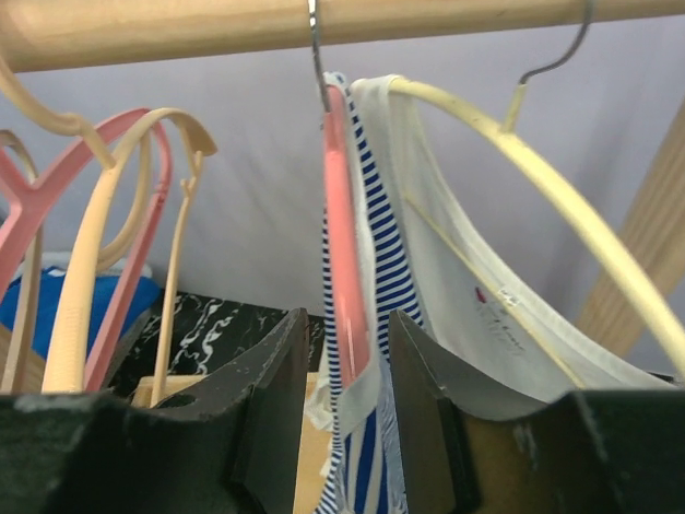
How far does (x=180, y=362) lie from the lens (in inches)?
28.33

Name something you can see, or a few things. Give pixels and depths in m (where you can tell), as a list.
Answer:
- rail (323, 24): 0.165 m
- white garment (465, 291): 0.327 m
- yellow hanger (543, 182)
- pink hanger (343, 217)

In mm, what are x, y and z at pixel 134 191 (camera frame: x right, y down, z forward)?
(-309, -96, 639)

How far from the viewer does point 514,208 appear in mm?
481

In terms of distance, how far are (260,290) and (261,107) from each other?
359mm

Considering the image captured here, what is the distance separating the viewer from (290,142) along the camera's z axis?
50.0cm

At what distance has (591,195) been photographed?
17.38 inches

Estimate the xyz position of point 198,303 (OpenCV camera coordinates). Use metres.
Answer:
(-0.270, 0.087, 0.803)

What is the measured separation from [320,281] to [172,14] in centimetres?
53.5

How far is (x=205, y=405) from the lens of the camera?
70mm

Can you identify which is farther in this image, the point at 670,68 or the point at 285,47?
the point at 670,68

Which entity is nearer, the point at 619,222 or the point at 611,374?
the point at 611,374

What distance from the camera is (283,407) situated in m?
0.10

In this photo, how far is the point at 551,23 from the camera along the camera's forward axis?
0.540 feet

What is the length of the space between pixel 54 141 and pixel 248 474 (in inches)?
27.27

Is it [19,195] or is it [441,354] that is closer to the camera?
[441,354]

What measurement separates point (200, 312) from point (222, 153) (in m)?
0.36

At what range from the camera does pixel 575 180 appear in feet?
1.43
